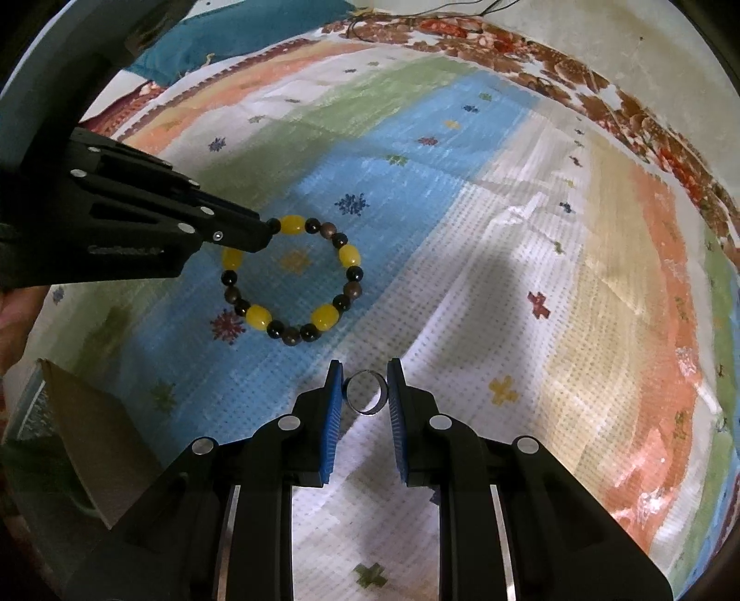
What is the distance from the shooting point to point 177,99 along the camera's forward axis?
0.340 meters

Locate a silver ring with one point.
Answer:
(367,393)

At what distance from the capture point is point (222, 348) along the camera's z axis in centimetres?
14.1

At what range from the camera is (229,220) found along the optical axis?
0.114 m

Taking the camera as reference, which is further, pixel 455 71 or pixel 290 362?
pixel 455 71

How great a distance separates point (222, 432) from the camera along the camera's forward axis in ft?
0.393

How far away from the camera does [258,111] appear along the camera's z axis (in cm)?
26.7

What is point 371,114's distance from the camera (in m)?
0.256

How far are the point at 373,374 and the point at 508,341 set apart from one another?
75mm

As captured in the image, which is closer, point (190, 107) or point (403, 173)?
point (403, 173)

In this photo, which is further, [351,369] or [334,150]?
[334,150]

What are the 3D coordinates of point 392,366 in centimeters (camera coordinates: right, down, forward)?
(1.0, 2.7, 11.7)

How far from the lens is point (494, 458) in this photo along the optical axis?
0.067 meters

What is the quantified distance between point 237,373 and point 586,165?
0.395 metres

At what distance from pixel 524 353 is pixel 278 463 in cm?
13.1

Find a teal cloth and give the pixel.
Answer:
(241,41)

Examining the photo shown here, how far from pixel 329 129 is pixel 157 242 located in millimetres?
233

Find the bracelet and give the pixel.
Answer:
(349,266)

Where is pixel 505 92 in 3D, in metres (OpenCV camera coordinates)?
(0.213, -0.329, 0.316)

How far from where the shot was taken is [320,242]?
17.6cm
